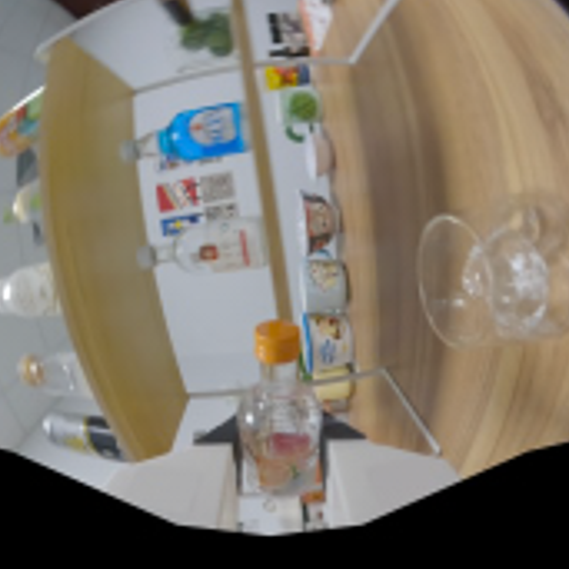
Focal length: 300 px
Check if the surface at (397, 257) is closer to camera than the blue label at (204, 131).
No.

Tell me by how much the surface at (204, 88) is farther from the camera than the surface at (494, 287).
About 1624 mm.

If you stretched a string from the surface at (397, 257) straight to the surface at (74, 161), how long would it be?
About 374 mm.

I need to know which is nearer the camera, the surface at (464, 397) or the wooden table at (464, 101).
The wooden table at (464, 101).

